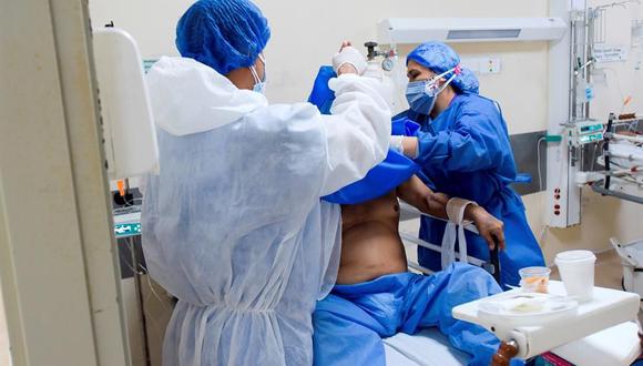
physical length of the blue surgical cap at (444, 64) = 0.26 meters
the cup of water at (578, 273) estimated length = 0.12 meters
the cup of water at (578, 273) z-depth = 1.91 meters
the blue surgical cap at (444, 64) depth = 2.79 meters
